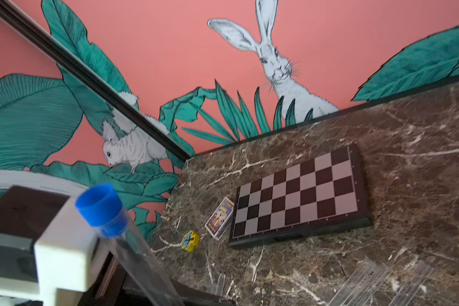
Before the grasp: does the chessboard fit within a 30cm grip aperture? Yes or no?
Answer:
yes
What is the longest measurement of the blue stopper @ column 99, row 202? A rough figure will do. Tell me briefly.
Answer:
Tip to tip, the blue stopper @ column 99, row 202 measures about 2cm.
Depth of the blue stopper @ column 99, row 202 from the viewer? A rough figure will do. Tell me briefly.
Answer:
The range from the camera to the blue stopper @ column 99, row 202 is 10cm.
